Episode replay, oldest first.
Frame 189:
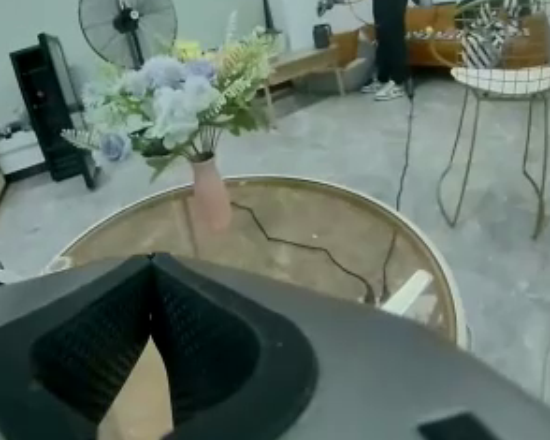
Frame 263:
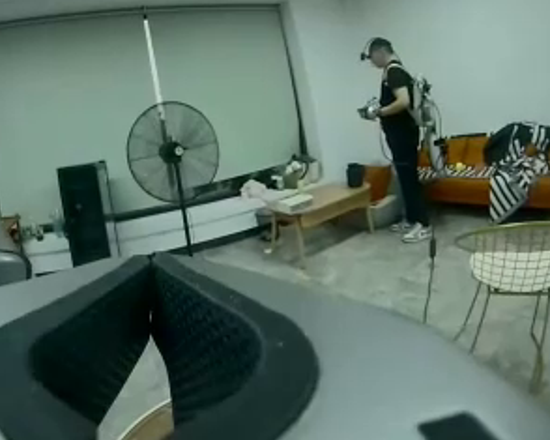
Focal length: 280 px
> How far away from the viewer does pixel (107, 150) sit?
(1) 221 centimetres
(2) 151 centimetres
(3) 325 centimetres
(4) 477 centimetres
(1) 221 centimetres
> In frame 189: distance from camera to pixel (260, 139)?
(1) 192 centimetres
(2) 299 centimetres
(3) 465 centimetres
(1) 192 centimetres
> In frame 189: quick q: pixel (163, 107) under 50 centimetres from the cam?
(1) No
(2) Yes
(2) Yes
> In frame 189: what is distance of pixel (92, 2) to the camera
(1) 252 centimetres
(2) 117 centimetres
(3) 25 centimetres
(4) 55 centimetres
(2) 117 centimetres
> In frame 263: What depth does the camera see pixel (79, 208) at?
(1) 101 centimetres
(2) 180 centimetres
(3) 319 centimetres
(2) 180 centimetres
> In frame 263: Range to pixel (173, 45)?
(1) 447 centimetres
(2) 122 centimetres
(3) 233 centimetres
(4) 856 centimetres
(3) 233 centimetres
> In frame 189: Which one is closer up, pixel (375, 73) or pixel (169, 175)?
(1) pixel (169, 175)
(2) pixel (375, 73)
(1) pixel (169, 175)
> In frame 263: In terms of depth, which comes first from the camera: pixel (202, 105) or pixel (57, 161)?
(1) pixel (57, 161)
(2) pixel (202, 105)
(1) pixel (57, 161)
